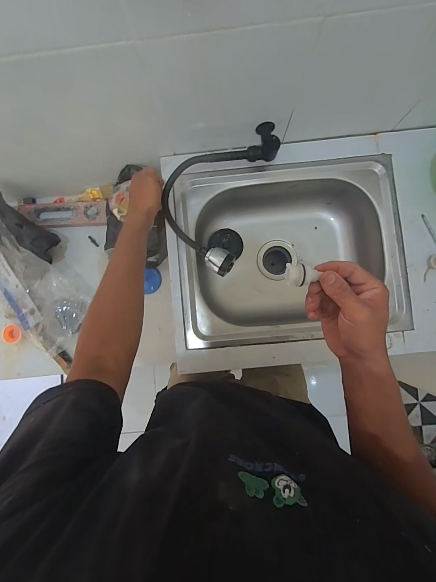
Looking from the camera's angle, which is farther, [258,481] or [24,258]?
[24,258]

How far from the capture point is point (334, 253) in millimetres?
697

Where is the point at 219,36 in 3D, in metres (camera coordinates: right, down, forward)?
(0.003, -0.495, 0.503)

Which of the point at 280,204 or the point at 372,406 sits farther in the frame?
the point at 280,204

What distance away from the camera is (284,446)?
0.367m

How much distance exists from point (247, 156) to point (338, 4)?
420 millimetres

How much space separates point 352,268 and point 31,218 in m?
0.815

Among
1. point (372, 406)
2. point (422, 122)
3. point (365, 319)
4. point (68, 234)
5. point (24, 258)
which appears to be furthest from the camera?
point (68, 234)

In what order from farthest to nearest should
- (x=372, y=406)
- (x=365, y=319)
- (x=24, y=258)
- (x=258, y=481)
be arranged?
(x=24, y=258)
(x=372, y=406)
(x=365, y=319)
(x=258, y=481)

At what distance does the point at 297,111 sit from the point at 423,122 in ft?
0.862

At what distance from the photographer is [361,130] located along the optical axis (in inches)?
23.68

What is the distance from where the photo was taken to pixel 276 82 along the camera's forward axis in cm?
54.7

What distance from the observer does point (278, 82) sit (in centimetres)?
54.7

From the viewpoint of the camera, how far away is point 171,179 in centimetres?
53.8

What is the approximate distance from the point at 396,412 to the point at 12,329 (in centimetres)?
88.1

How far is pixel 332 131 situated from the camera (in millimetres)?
613

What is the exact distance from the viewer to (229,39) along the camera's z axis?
0.504m

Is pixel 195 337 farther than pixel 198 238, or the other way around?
pixel 198 238

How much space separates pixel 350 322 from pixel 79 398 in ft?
1.036

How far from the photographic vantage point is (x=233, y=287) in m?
0.701

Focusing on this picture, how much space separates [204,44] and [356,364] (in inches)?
25.03

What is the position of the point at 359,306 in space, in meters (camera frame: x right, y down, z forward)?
(0.156, 0.017, 0.285)

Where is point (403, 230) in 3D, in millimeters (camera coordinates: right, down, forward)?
(425, -138, 593)
